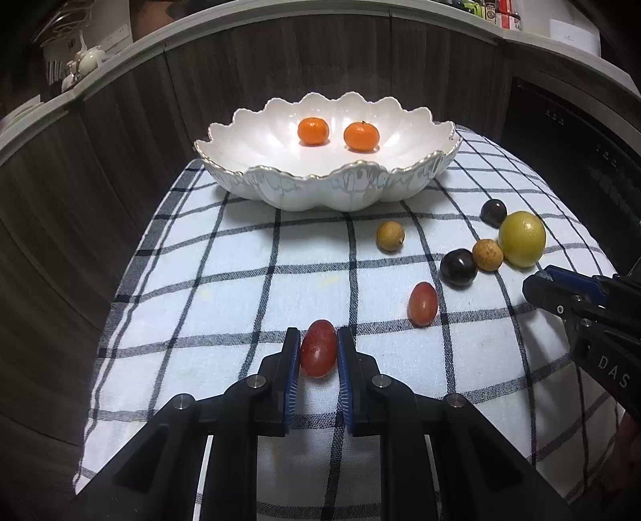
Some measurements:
Prompt: Which lies at a shorter distance from the camera: the spot at pixel <202, 335> or the spot at pixel <444, 384>?
[A] the spot at pixel <202, 335>
[B] the spot at pixel <444, 384>
Response: [B] the spot at pixel <444, 384>

Prompt: Give me the range from the camera to the spot at pixel <240, 133>.
[A] 0.29 m
[B] 0.20 m
[C] 0.09 m
[D] 0.13 m
Response: [A] 0.29 m

Prompt: Looking at this photo, would you say the spot at pixel <158, 314> is nearer to the camera than the spot at pixel <431, 198>?
[A] Yes
[B] No
Response: [A] Yes

Prompt: How far away does the spot at pixel <147, 192> sit from the point where this was shot?
[A] 0.70 m
[B] 1.39 m
Response: [A] 0.70 m

